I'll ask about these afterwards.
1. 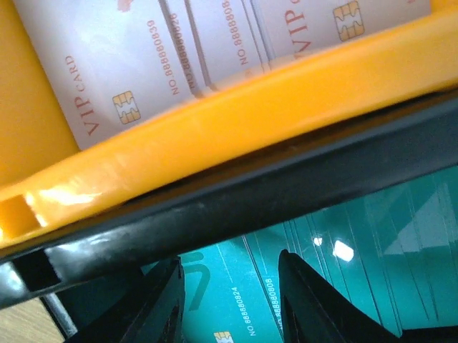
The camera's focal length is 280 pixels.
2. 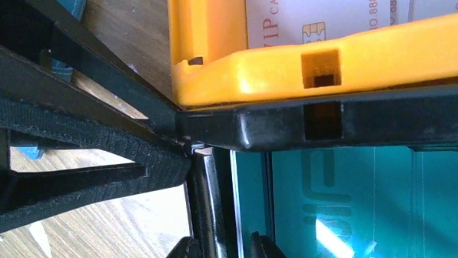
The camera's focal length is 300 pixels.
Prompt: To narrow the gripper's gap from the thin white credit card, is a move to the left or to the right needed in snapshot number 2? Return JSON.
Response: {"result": "right"}

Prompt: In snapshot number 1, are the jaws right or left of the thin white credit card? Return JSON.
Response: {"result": "right"}

